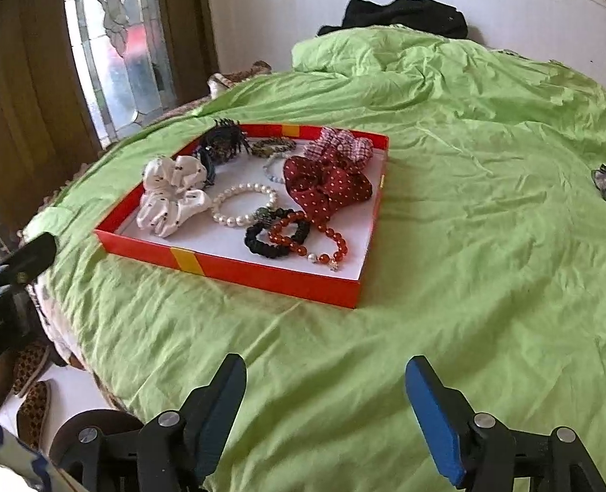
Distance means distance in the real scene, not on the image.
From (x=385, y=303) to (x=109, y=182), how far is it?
435mm

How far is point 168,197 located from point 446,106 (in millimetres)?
555

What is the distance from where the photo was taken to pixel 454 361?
0.529 ft

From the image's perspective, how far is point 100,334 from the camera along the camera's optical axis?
207mm

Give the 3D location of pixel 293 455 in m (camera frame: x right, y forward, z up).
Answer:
(-0.007, 0.135, -0.113)

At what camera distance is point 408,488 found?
4.51 inches

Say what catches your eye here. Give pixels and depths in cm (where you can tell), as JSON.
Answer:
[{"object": "red bead bracelet", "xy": [311, 236]}, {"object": "red dotted scrunchie", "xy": [328, 183], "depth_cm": 28.0}, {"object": "black hair tie", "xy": [265, 239]}, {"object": "white scrunchie", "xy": [175, 195], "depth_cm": 29.3}, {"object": "pearl bracelet", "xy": [244, 202]}, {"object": "red tray", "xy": [238, 268], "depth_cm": 21.5}]

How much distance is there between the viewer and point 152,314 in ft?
0.685

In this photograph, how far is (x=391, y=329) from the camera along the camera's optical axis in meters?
0.189

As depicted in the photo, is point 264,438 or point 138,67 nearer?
point 264,438

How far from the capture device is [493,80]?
46.3cm

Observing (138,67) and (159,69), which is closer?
(138,67)

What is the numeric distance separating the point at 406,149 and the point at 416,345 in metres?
0.327

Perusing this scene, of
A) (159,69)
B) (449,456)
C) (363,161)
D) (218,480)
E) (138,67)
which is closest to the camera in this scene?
(449,456)

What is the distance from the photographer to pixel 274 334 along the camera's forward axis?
0.187 m

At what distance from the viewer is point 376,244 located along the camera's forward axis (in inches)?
10.12

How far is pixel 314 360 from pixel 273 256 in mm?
100

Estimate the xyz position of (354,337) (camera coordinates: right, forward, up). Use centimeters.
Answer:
(3.3, 18.6, -5.9)
